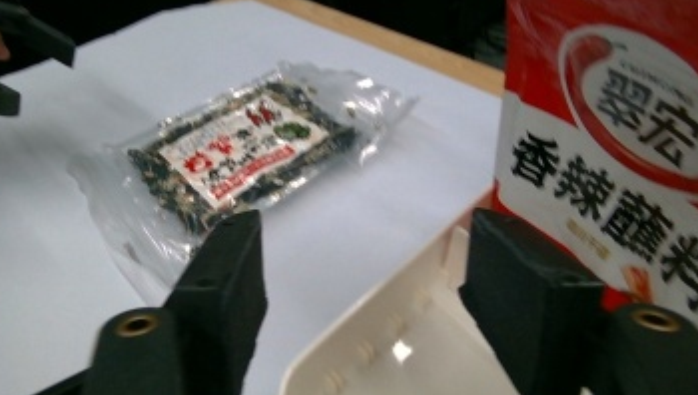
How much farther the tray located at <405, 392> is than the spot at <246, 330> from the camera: 164 mm.
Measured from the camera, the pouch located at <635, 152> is 182 mm away.
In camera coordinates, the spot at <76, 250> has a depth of 322 mm.
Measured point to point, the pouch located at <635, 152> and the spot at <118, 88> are 490 mm apart.
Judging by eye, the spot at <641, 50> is 154 mm from the camera.
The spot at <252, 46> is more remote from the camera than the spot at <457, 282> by 249 mm.
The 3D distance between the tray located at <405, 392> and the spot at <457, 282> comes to 79 mm.
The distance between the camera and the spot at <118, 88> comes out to 478 mm.
